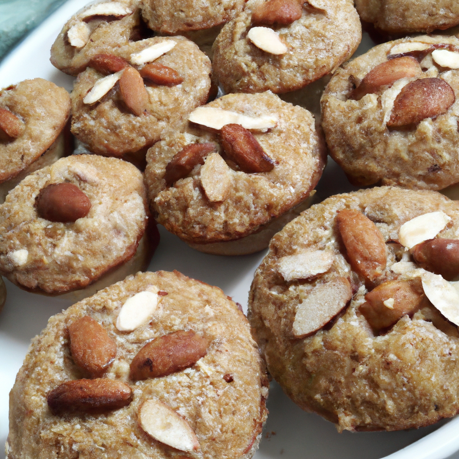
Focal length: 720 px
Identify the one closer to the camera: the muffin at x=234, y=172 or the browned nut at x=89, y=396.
The browned nut
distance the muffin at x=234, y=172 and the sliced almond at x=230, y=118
15 mm
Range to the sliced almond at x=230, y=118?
197 mm
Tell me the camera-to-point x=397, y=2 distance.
208 mm
